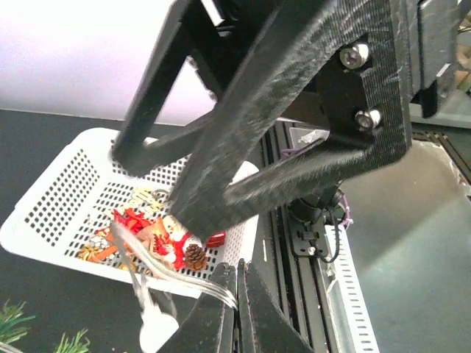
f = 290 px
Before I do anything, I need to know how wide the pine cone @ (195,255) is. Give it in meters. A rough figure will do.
0.04m

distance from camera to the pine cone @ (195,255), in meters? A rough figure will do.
0.47m

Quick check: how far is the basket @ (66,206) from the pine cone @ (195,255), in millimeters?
243mm

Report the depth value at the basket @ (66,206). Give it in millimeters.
500mm

